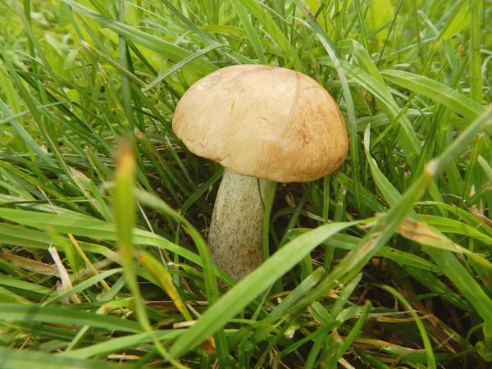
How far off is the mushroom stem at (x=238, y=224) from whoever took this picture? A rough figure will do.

approximately 29cm

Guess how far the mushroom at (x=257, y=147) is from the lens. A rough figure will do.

approximately 24cm

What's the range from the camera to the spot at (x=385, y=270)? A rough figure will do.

approximately 28cm

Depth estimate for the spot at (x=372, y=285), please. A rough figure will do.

approximately 28cm

